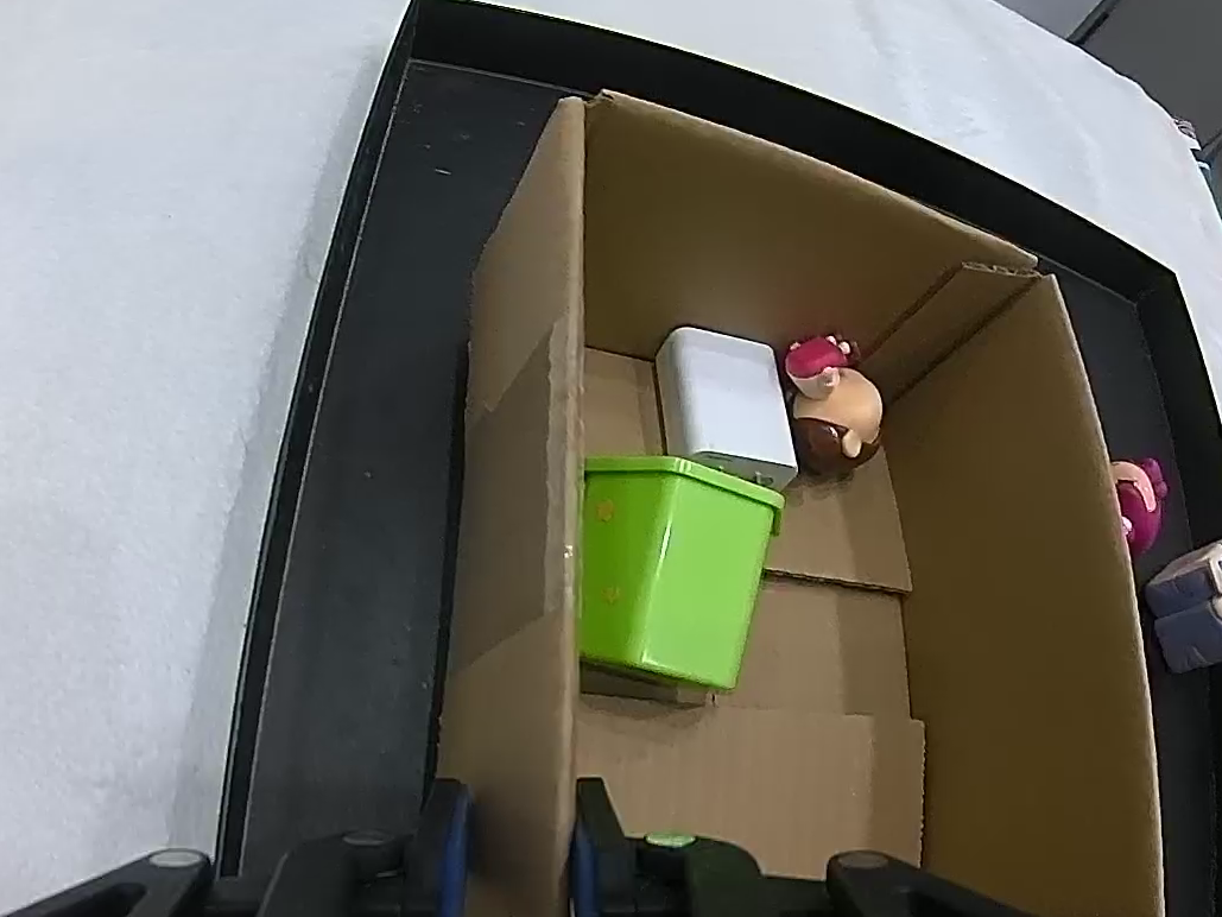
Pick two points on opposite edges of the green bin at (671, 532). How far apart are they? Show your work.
True size ≈ 5.1 cm
Edge pixels: (643, 673), (689, 460)
Apparent size = √((689 - 643)² + (673 - 460)²) = 218 px
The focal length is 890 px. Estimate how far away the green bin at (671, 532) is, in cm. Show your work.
Depth = focal length × true size / apparent size = 890 × 5.1 / 218 = 20.8 cm
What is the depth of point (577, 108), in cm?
18.0
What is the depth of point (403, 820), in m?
0.229
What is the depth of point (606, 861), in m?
0.105
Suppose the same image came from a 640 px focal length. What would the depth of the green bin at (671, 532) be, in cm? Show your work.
Depth = focal length × true size / apparent size = 640 × 5.1 / 218 = 15.0 cm
